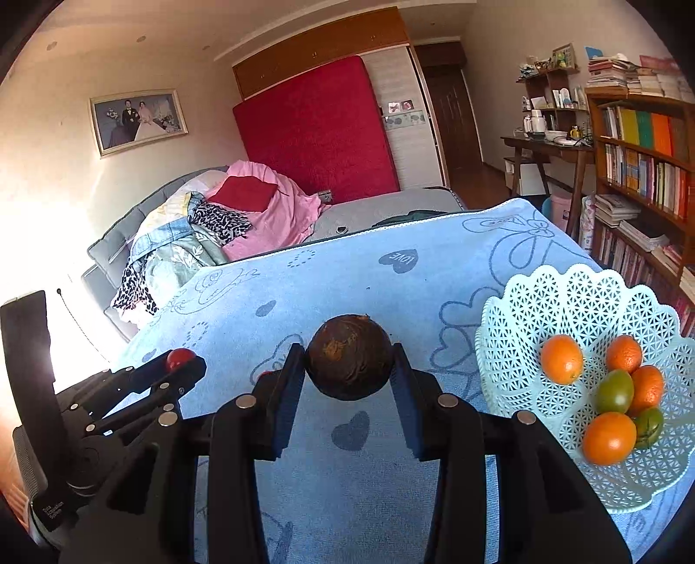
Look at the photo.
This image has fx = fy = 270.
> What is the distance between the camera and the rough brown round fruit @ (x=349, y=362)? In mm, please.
104 millimeters
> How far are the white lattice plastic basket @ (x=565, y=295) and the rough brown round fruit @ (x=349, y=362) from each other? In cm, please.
21.7 centimeters
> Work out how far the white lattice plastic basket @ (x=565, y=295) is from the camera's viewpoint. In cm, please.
18.3 centimeters
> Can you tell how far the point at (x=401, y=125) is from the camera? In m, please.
2.800 meters
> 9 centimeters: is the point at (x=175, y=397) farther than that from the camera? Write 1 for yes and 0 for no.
1
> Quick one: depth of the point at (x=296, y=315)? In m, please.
0.356 meters
